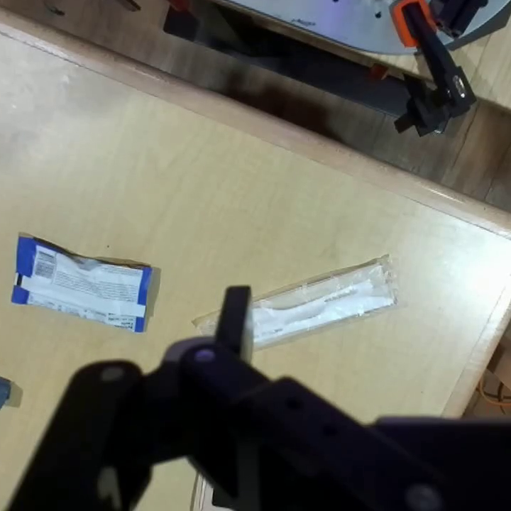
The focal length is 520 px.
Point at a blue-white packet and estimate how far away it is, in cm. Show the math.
Pixel: (89, 288)
Endpoints: (15, 268), (146, 299)
Size in pixels = sqrt((146 - 15)^2 + (299 - 268)^2) = 135 px
Real size: about 13.6 cm
Distance = focal length * real size / size in pixels = 520 * 13.6 / 135 = 52.4 cm
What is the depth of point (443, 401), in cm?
54.4
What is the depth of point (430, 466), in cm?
7.7
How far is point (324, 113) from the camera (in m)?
1.297
